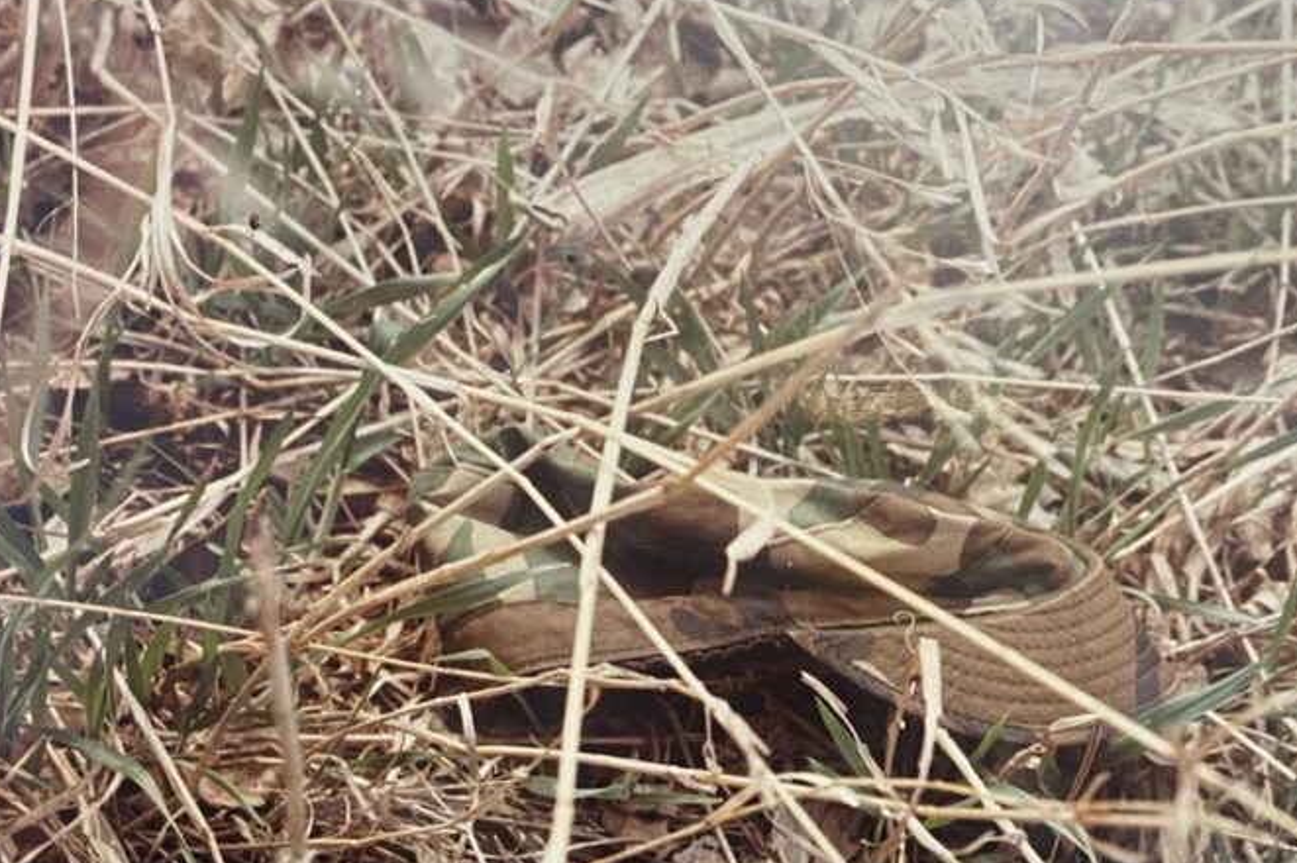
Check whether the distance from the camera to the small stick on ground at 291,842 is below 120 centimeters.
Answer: Yes.
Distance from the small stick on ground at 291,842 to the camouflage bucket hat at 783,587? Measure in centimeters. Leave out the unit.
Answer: 18.5
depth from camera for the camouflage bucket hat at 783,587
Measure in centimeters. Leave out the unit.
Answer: 54.3
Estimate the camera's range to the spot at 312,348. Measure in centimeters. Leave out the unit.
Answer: 54.2
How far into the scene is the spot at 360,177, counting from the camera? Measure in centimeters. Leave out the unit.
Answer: 54.1
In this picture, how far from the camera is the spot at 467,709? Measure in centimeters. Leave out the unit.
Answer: 54.4
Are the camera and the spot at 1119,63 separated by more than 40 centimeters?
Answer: Yes.
